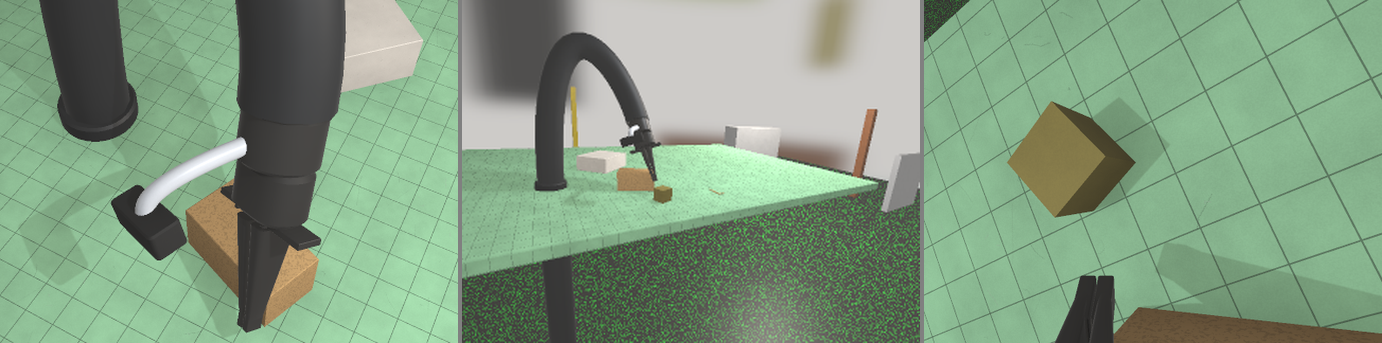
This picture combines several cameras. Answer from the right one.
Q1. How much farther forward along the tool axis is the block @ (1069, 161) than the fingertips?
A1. The forward distance from the fingertips along the approach axis to the block @ (1069, 161) is 30mm.

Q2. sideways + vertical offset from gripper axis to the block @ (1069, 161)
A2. The gripper is lined up with the block @ (1069, 161) once it moves 14mm to the left and 48mm up.

